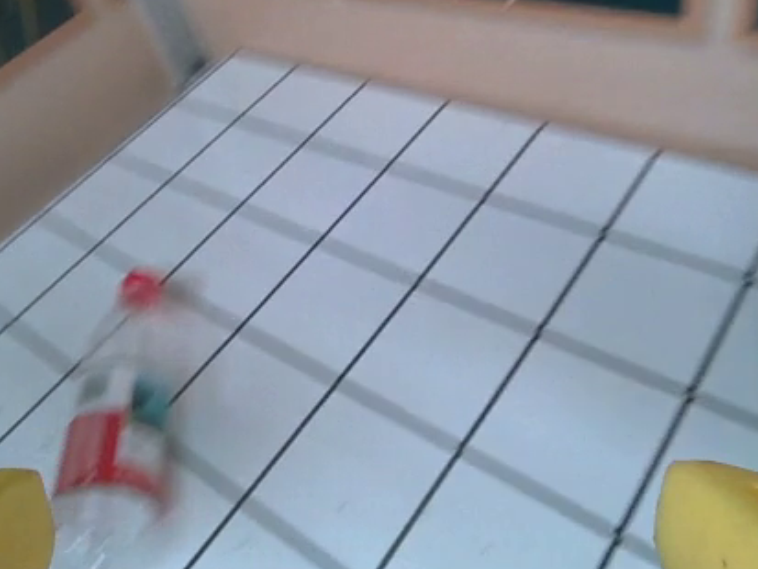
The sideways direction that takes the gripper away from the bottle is right.
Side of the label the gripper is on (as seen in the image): right
